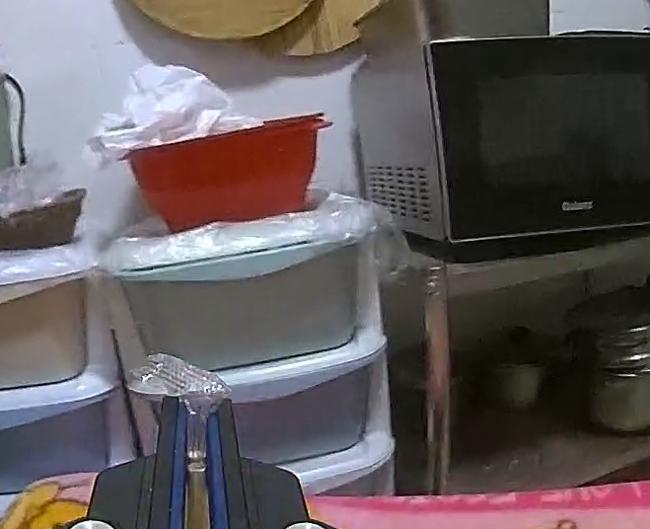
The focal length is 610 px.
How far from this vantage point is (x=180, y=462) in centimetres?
10.0

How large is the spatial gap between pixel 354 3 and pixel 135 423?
2.620ft

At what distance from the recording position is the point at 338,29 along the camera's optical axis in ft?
3.367

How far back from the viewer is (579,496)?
0.589 m

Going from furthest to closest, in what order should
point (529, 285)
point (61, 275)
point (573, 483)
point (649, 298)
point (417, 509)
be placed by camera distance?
point (529, 285) → point (649, 298) → point (573, 483) → point (61, 275) → point (417, 509)

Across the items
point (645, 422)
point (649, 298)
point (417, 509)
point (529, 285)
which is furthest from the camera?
point (529, 285)

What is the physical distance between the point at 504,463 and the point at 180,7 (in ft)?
3.028

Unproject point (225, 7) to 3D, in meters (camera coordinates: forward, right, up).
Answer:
(0.953, -0.154, 0.436)

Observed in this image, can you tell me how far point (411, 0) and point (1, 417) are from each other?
782mm

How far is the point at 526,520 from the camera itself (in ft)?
1.854

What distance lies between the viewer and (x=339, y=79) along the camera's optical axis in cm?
106.3

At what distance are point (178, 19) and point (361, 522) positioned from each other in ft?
2.669

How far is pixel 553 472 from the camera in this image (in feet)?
2.884

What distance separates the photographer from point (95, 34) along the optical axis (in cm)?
94.4

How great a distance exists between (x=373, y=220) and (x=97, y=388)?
411 millimetres

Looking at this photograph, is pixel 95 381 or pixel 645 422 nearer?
pixel 95 381

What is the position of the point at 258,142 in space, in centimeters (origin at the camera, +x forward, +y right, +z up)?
(72.8, -7.8, 14.9)

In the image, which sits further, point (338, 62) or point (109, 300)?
point (338, 62)

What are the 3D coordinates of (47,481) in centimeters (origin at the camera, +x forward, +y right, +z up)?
(69.1, -34.9, -28.6)

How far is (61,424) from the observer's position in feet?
2.431

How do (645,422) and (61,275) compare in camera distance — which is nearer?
(61,275)

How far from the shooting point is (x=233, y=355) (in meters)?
0.746

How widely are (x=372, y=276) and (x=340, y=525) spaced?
330 mm
